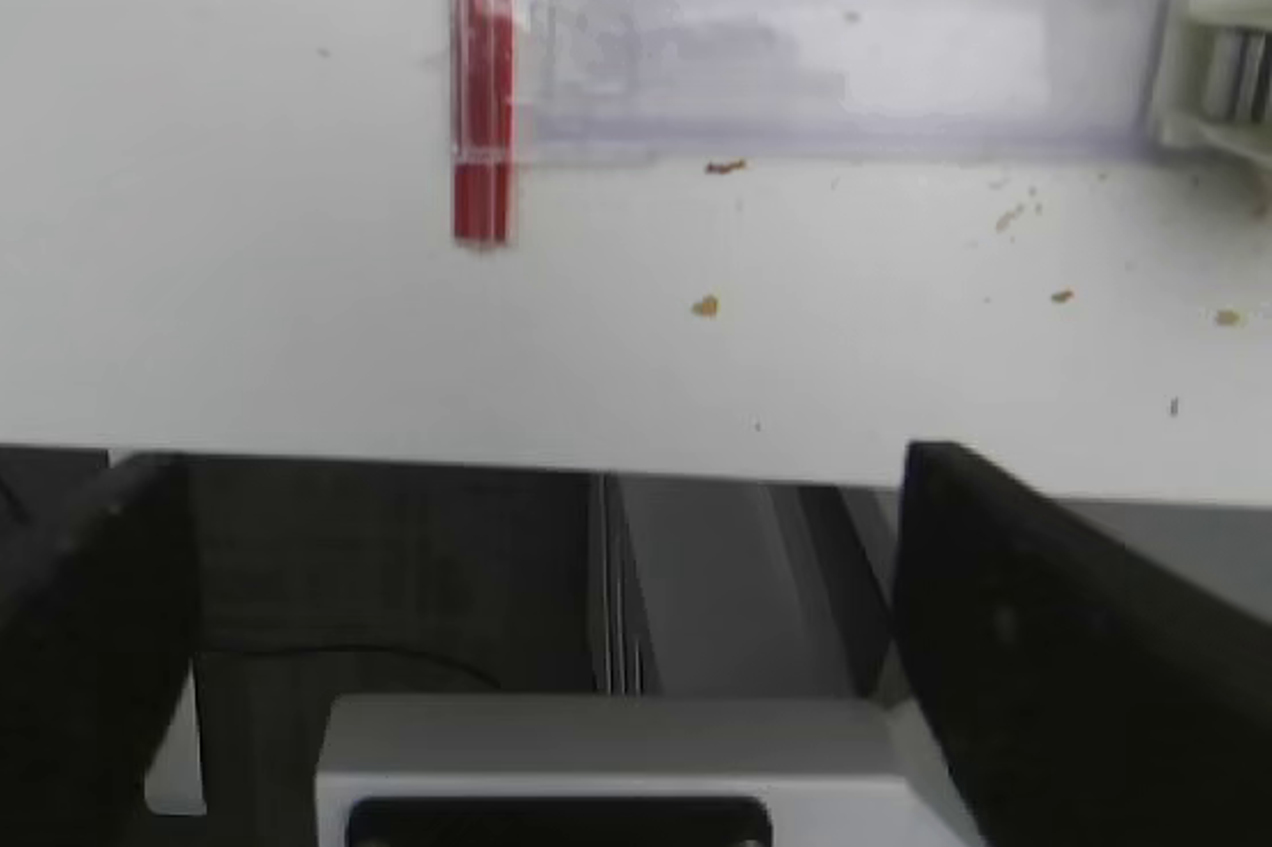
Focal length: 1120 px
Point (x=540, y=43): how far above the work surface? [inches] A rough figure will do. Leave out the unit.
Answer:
0
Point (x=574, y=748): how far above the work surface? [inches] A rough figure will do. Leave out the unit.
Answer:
1
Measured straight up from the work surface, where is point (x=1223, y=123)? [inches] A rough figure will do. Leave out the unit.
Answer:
1
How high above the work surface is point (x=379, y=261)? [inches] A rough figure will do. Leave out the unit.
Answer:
0
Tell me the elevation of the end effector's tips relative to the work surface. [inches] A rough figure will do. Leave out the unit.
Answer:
4
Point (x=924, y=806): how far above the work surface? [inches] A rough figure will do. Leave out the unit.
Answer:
1
